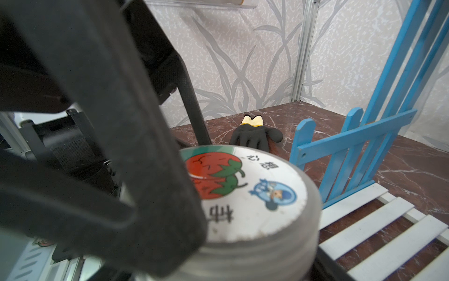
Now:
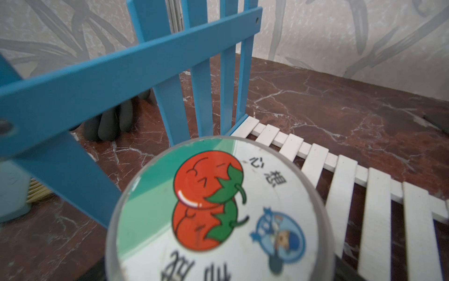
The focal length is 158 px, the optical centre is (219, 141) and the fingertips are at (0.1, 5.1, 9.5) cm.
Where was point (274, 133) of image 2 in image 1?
[406, 207]
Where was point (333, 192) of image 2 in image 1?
out of view
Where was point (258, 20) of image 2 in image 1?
[412, 117]
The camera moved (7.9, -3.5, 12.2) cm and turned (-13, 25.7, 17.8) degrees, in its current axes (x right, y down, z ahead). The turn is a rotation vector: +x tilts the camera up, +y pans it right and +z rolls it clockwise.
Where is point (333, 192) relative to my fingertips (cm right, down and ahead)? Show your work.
In image 1: out of view, so can't triangulate
Estimated depth ~ 16.3 cm
Right of the camera ~ 11.8 cm
Down from the camera ~ 4.9 cm
From the fingertips = (right, down, depth) - fingertips = (11.8, 4.9, 16.3) - (0.1, 5.1, 9.5) = (11.7, -0.2, 6.8) cm
Would closing now pinch that exact spot? no
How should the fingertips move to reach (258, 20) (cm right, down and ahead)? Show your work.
In image 1: (412, 117)
Lens distortion: small, but non-square pixels can throw off triangulation
Estimated depth ~ 16.5 cm
Right of the camera ~ 4.2 cm
Down from the camera ~ -11.8 cm
From the fingertips = (right, down, depth) - fingertips = (4.2, -11.8, 16.5) - (0.1, 5.1, 9.5) = (4.1, -16.9, 7.0) cm
Would closing now pinch that exact spot? no
